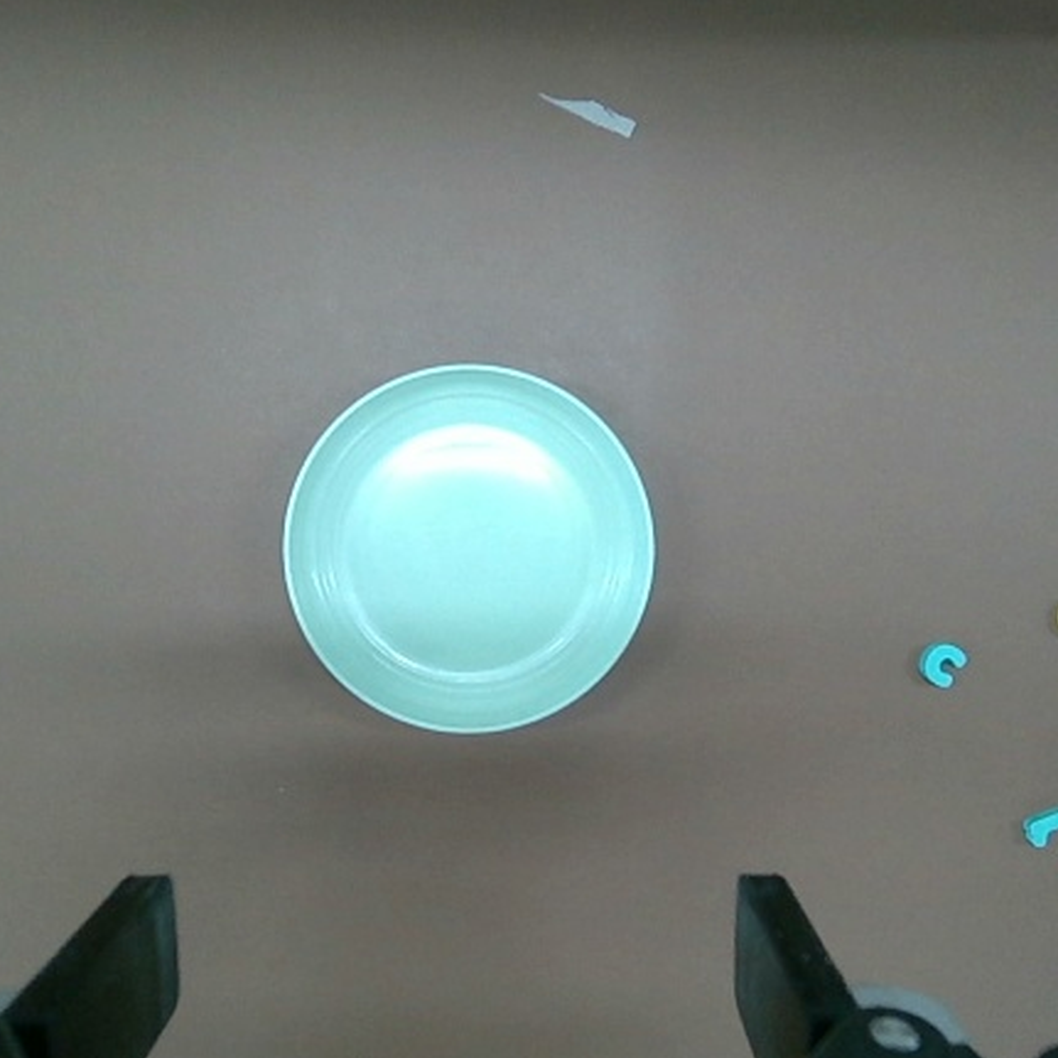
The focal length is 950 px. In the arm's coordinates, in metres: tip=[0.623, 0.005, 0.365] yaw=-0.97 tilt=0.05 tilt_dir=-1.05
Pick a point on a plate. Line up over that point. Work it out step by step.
Plate: pixel (470, 519)
Going straight down, the gripper lands at: (468, 589)
Offset right in the picture: about 0.001 m
Offset up in the picture: about 0.039 m
Picture right, in the arm's axes = (cos(yaw), sin(yaw)) = (cos(-0.97), sin(-0.97)) = (0.565, -0.825)
Picture up, in the arm's axes = (-sin(yaw), cos(yaw)) = (0.825, 0.565)
Move = offset right * picture right + offset up * picture up = 0.001 * (0.565, -0.825) + 0.039 * (0.825, 0.565) = (0.033, 0.021) m
New position = tip + move = (0.623, 0.005) + (0.033, 0.021) = (0.656, 0.026) m
Length of the move = sqrt(0.033^2 + 0.021^2) = 0.039 m
Lined up already (within 0.02 m)? 0.039 >= 0.02, so no
